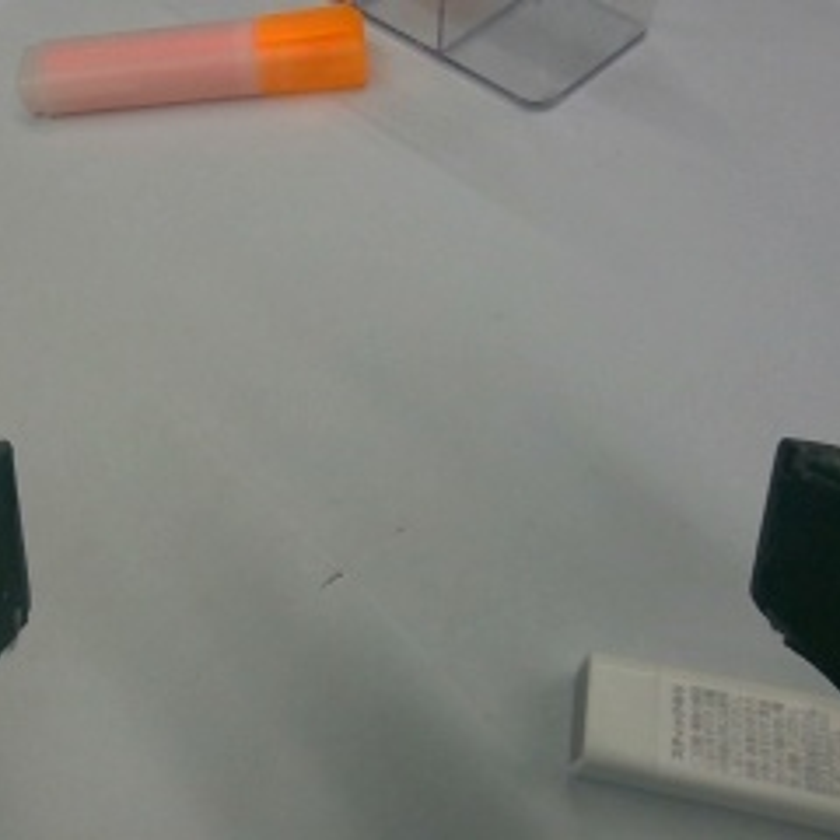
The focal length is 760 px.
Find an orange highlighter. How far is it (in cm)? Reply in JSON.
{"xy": [278, 54], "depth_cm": 24.2}
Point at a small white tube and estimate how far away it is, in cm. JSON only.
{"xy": [768, 750], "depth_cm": 12.4}
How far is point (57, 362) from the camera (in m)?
0.206
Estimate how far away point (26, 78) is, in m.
0.251
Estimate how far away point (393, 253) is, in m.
0.213
